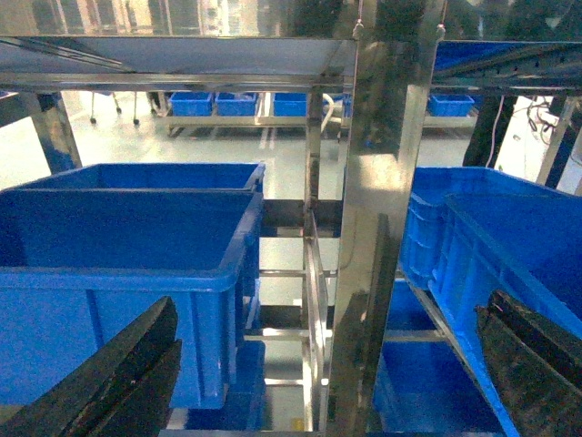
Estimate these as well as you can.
Input: Along the direction of approach, how far does the crate near (89, 291) lie ahead of the tips (mm)?
Output: 191
Input: What lateral offset separates the crate near (89, 291) from the gripper's fingertips (mm)? Use signs: + is right.
Output: -204
